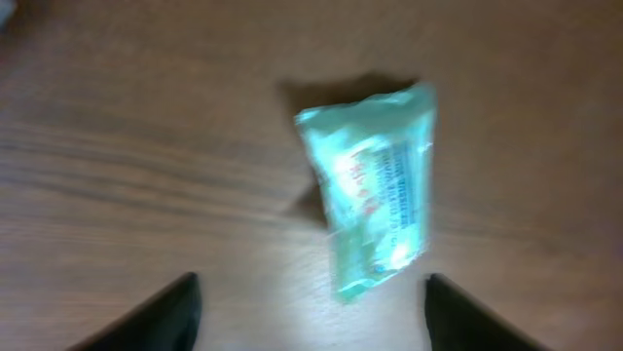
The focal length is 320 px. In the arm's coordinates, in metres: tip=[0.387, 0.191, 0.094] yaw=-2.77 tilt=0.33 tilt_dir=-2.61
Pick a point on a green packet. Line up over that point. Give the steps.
Green packet: pixel (366, 136)
Spot straight below the gripper: (254, 173)
Error right in the picture: about 0.058 m
Error up in the picture: about 0.024 m
Picture right, in the arm's axes = (cos(yaw), sin(yaw)) = (cos(-2.77), sin(-2.77)) = (-0.932, -0.363)
Picture up, in the arm's axes = (-sin(yaw), cos(yaw)) = (0.363, -0.932)
Move = error right * picture right + error up * picture up = 0.058 * (-0.932, -0.363) + 0.024 * (0.363, -0.932) = (-0.045, -0.043) m
Goal = tip + move = (0.387, 0.191) + (-0.045, -0.043) = (0.342, 0.148) m
Distance to move = sqrt((-0.045)^2 + (-0.043)^2) = 0.062 m
Lined up before the move (within 0.02 m)? 0.062 >= 0.02, so no
